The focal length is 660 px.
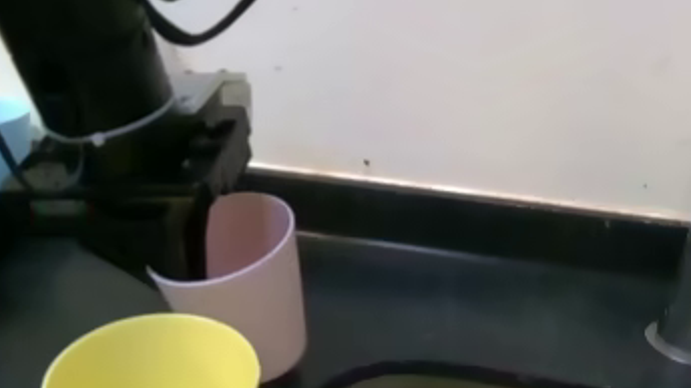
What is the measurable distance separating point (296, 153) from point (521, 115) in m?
0.17

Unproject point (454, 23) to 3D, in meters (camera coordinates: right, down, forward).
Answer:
(0.073, -0.113, 0.449)

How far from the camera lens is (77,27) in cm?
24.3

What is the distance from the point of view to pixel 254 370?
0.774ft

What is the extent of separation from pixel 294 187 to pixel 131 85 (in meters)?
0.24

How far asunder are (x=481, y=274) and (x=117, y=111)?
11.03 inches

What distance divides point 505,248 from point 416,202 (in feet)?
0.24

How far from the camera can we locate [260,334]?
317mm

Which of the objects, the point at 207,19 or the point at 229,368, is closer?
the point at 229,368

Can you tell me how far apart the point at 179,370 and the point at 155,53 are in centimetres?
13.0

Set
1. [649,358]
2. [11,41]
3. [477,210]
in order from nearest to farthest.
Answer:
[11,41], [649,358], [477,210]

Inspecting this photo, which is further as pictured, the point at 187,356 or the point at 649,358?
the point at 649,358

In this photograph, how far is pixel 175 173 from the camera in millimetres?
285

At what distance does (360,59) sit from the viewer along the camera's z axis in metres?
0.47

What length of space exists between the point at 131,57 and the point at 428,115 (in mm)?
257

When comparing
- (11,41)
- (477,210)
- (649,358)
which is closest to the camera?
(11,41)

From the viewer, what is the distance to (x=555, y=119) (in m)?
0.46

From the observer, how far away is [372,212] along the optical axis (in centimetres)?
48.9

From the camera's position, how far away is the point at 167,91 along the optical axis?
286mm

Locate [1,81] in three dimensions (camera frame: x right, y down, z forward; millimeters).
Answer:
(-277, -90, 538)

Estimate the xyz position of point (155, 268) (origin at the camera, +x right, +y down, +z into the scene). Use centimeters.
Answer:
(-8.6, 3.4, 29.7)

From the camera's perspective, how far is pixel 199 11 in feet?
1.57
